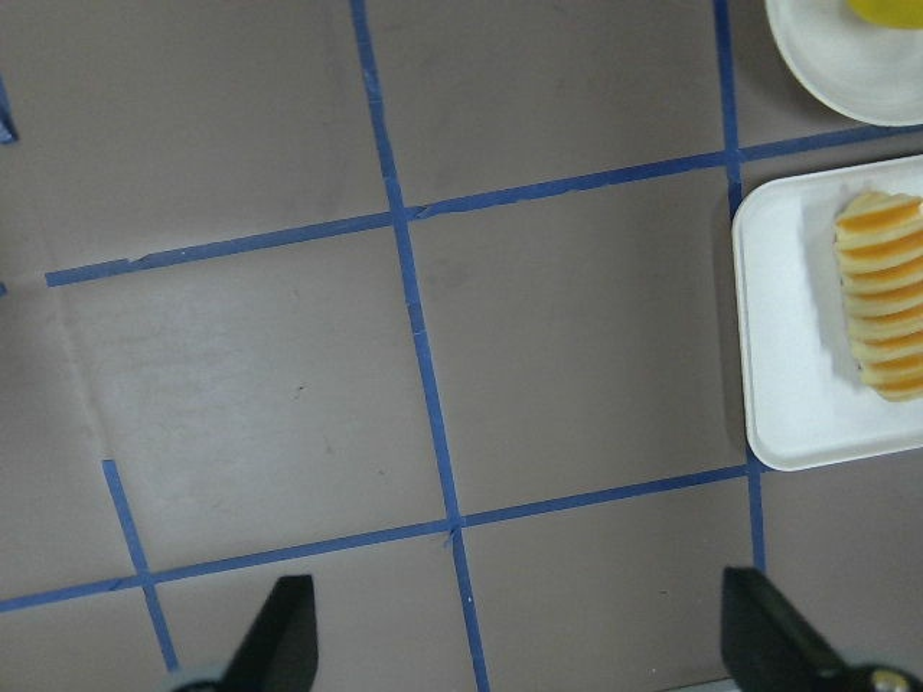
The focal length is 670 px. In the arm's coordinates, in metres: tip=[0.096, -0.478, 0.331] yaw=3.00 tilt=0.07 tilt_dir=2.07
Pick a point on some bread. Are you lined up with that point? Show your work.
Bread: pixel (880, 229)
Going straight down, the gripper lands at: (462, 349)
Offset right in the picture ≈ 0.282 m
Offset up in the picture ≈ 0.080 m
Picture right, in the arm's axes = (cos(yaw), sin(yaw)) = (cos(3.00), sin(3.00)) = (-0.990, 0.141)
Picture up, in the arm's axes = (-sin(yaw), cos(yaw)) = (-0.141, -0.990)
Move = offset right × picture right + offset up × picture up = 0.282 × (-0.990, 0.141) + 0.080 × (-0.141, -0.990) = (-0.290, -0.039) m
Target = tip + move = (0.096, -0.478) + (-0.290, -0.039) = (-0.194, -0.517) m
Distance to move = √((-0.290)² + (-0.039)²) = 0.293 m
Lined up (within 0.02 m)? 0.293 ≥ 0.02, so no
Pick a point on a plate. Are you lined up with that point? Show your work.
Plate: pixel (812, 414)
Going straight down, the gripper lands at: (462, 349)
Offset right in the picture ≈ 0.269 m
Offset up in the picture ≈ -0.062 m
Picture right, in the arm's axes = (cos(yaw), sin(yaw)) = (cos(3.00), sin(3.00)) = (-0.990, 0.141)
Picture up, in the arm's axes = (-sin(yaw), cos(yaw)) = (-0.141, -0.990)
Move = offset right × picture right + offset up × picture up = 0.269 × (-0.990, 0.141) + (-0.062) × (-0.141, -0.990) = (-0.258, 0.099) m
Target = tip + move = (0.096, -0.478) + (-0.258, 0.099) = (-0.162, -0.379) m
Distance to move = √((-0.258)² + 0.099²) = 0.276 m
Lined up (within 0.02 m)? 0.276 ≥ 0.02, so no
